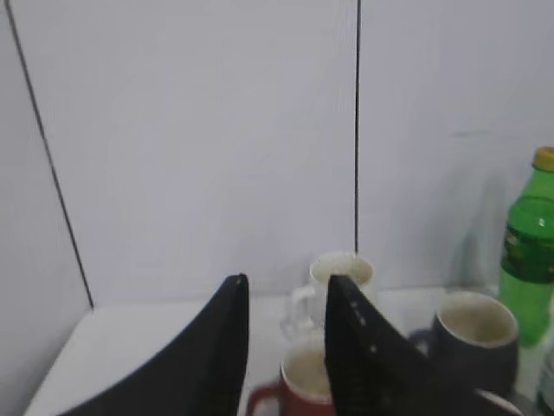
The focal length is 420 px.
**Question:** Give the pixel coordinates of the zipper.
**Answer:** zipper not found

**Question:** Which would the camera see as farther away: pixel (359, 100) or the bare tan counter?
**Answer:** bare tan counter not visible

**Question:** How much distance separates the camera from pixel (129, 116)? Report lengths in cm. Round it. Spell it out.
**Answer:** fifty-two centimetres

